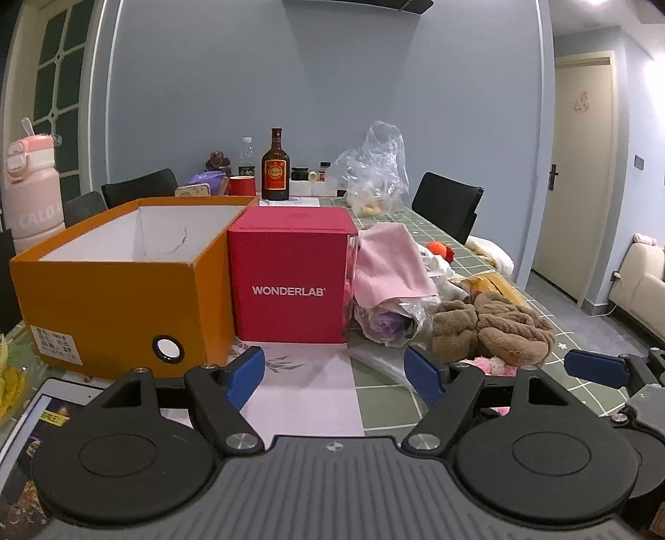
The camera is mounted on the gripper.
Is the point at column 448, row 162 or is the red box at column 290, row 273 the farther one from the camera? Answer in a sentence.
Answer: In terms of distance to the camera, between the point at column 448, row 162 and the red box at column 290, row 273 the larger belongs to the point at column 448, row 162.
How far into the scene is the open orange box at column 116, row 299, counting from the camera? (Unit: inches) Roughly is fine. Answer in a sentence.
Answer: The estimated depth of the open orange box at column 116, row 299 from the camera is 8 in.
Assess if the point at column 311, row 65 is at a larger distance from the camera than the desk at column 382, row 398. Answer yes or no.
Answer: yes
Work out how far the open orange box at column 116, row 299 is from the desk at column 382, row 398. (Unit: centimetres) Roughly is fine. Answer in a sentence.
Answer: A straight line from the open orange box at column 116, row 299 to the desk at column 382, row 398 would be 26 cm long.
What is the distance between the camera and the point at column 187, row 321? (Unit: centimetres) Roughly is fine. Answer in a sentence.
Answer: The distance from the camera to the point at column 187, row 321 is 23 cm.
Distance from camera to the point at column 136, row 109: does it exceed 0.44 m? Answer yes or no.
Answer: yes
